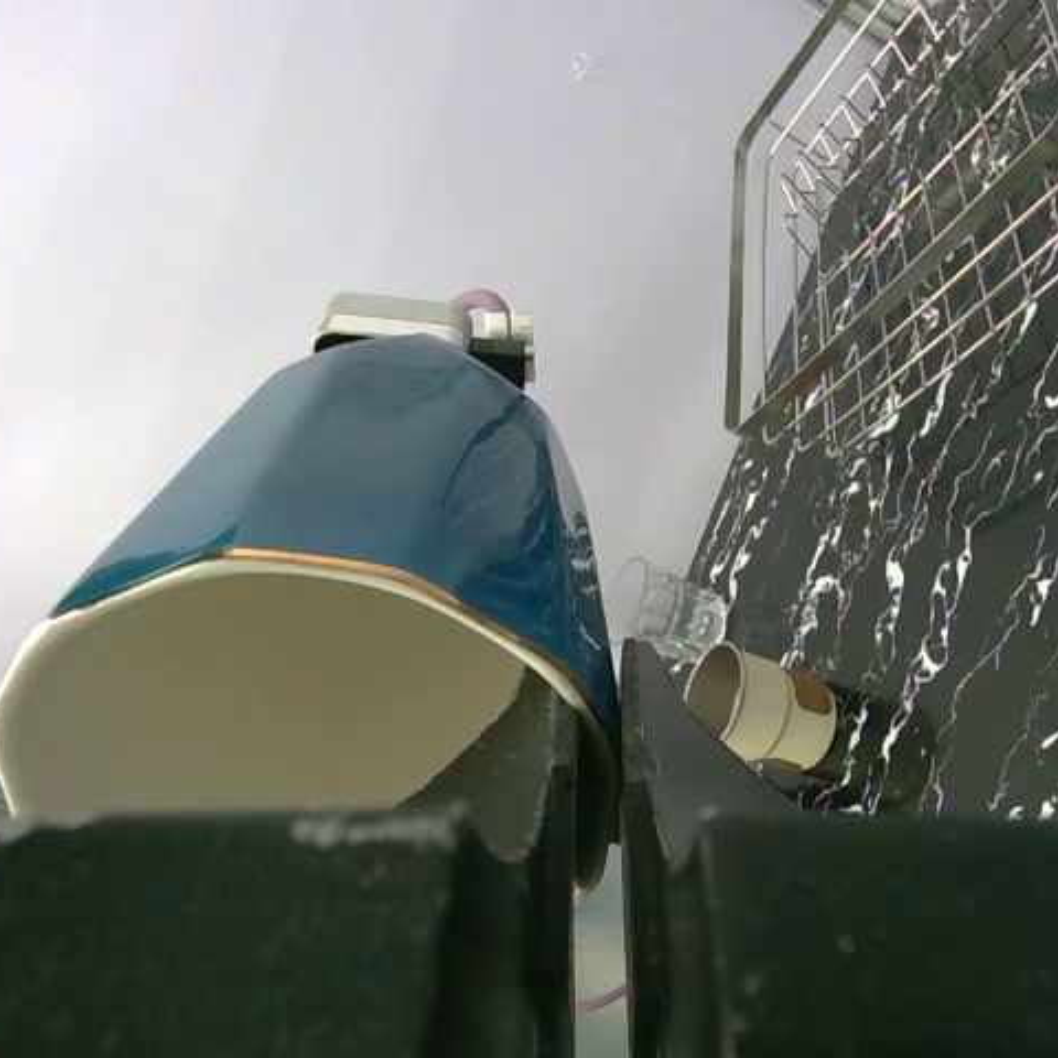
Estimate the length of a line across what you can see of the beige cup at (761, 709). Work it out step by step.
Actual span ≈ 10.5 cm
Endpoints: (689, 683), (832, 736)
Span in pixels = sqrt((832 - 689)^2 + (736 - 683)^2) = 153 px
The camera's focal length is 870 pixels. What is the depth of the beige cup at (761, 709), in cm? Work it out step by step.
Distance from the camera = focal length * actual span / span in pixels = 870 * 10.5 / 153 = 59.7 cm
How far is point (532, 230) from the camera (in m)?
0.855
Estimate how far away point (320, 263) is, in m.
0.808
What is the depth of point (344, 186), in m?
0.802
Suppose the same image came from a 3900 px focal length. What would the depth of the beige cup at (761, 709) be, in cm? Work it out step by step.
Distance from the camera = focal length * actual span / span in pixels = 3900 * 10.5 / 153 = 267.6 cm
